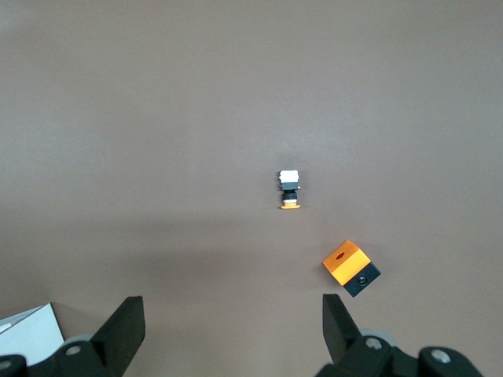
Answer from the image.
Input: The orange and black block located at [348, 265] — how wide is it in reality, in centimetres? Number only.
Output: 8.7
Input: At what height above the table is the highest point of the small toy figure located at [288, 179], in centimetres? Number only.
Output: 2.9
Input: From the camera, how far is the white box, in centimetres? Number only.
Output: 58.3
